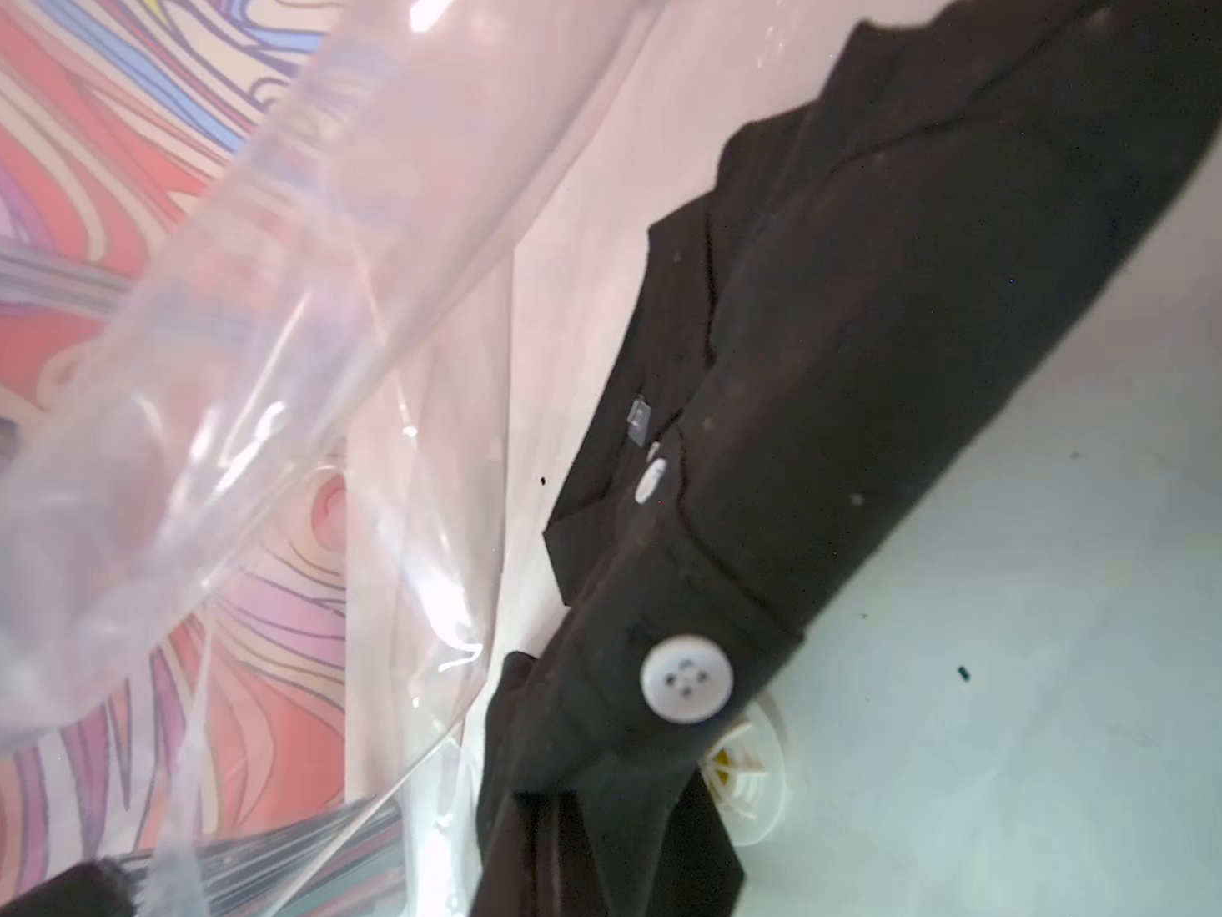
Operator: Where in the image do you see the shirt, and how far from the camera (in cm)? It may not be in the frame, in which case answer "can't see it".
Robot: (852, 345), 5.7cm
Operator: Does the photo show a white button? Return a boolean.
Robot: true
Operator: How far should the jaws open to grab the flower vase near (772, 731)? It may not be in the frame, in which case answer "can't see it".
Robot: can't see it
